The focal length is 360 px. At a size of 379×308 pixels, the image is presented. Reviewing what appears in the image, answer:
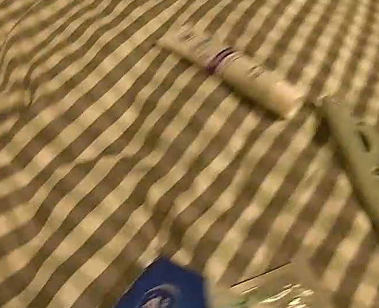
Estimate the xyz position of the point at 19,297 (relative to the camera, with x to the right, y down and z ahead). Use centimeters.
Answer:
(-8.1, 6.2, 14.2)

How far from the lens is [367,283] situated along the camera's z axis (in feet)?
0.48

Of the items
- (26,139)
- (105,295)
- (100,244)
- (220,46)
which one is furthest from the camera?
(220,46)

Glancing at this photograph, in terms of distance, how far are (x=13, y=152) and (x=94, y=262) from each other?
88 mm

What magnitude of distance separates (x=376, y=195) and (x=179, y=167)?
112 mm

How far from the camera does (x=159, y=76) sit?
24.7 cm

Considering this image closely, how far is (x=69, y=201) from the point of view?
0.19 m

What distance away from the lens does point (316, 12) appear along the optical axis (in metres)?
0.28

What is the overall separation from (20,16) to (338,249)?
0.32 metres

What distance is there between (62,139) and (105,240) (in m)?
0.07

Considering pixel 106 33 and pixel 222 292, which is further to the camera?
pixel 106 33

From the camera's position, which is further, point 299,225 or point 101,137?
point 101,137

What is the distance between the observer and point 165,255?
0.583ft

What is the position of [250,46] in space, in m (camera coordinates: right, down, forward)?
(0.044, -0.083, 0.259)

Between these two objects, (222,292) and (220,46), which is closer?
(222,292)

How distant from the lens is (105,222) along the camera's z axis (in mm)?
183

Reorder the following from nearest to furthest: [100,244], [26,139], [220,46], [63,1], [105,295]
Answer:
[105,295] → [100,244] → [26,139] → [220,46] → [63,1]

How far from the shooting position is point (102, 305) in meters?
0.15

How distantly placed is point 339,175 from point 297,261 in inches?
2.29

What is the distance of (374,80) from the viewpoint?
0.793 ft

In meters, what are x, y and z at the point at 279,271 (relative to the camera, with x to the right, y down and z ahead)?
(0.044, 0.056, 0.162)

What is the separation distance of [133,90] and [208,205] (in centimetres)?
10.1

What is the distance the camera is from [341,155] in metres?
0.20
